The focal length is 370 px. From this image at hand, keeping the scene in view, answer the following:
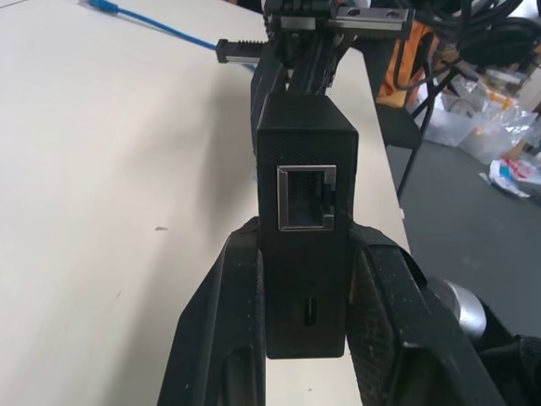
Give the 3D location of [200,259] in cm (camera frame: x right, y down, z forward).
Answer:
(-3.9, 3.2, 20.7)

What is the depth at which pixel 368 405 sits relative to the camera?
0.072m

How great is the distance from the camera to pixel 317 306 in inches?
3.34

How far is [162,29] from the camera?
43.4cm

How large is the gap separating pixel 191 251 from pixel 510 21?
0.986 feet

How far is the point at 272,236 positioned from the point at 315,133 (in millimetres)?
24

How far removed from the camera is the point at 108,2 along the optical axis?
43.1 centimetres

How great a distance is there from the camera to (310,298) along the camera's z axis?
0.277ft

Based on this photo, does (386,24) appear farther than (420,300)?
Yes

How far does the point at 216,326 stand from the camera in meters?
0.061

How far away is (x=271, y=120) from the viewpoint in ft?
0.276

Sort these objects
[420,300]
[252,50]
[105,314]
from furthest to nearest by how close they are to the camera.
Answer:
[252,50], [105,314], [420,300]

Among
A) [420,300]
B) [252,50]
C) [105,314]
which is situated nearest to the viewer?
[420,300]

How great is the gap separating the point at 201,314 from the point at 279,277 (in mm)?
24

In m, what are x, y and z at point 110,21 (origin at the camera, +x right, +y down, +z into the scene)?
(-0.180, -0.204, 0.406)

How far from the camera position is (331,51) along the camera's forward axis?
191 millimetres

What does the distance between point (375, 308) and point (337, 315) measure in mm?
20

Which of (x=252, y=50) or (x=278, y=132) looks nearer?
(x=278, y=132)

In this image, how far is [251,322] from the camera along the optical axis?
2.43 inches

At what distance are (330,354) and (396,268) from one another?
0.106 feet

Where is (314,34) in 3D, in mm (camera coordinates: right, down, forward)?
(23, -87, 187)

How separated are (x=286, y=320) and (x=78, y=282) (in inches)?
5.17
